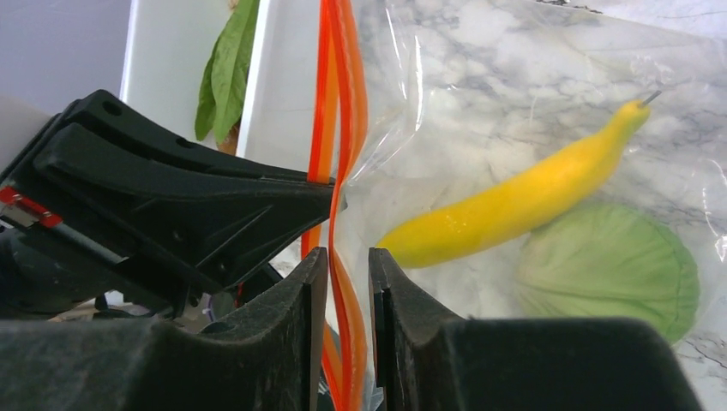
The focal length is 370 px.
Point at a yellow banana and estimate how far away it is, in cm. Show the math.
Location: (465, 227)
Edge pixels: (520, 173), (546, 222)
Size in pixels = sqrt((546 - 520)**2 + (222 - 173)**2) = 55 px
Physical size ~ 3.4 cm
Depth = focal length * physical size / size in pixels = 370 * 3.4 / 55 = 22.9 cm
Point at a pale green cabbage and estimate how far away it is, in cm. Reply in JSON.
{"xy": [607, 265], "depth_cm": 20.1}
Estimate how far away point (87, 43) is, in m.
0.540
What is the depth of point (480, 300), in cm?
32.8
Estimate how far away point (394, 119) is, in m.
0.394
